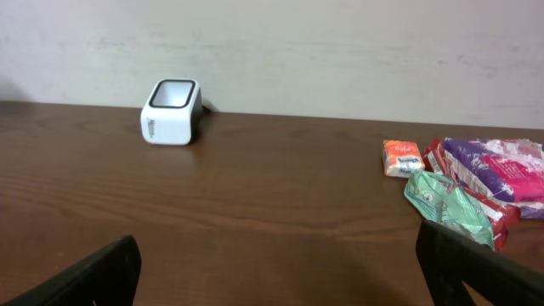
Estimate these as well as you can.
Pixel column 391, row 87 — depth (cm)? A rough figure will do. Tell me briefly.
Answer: About 56 cm.
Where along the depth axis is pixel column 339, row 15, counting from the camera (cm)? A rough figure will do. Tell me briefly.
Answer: That's 51 cm.
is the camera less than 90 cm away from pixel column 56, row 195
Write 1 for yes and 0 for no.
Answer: 1
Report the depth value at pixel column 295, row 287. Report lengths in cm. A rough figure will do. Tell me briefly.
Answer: Looks like 26 cm.
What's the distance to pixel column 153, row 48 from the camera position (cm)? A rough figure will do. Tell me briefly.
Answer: It's 57 cm away.
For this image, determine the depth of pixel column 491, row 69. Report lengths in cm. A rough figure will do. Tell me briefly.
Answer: I'd estimate 53 cm.
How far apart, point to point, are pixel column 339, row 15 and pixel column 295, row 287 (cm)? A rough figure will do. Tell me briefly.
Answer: roughly 46 cm
